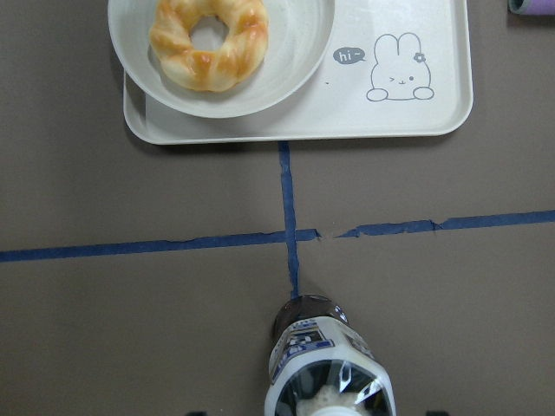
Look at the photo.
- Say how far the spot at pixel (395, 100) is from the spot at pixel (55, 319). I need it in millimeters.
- ~368 mm
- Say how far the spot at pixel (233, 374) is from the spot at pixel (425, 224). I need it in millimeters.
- ~216 mm
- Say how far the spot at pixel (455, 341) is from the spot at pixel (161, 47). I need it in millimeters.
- ~361 mm
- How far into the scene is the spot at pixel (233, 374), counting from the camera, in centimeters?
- ~35.4 cm
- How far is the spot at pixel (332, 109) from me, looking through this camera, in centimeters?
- ~36.7 cm
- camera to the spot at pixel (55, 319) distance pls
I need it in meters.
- ~0.363 m
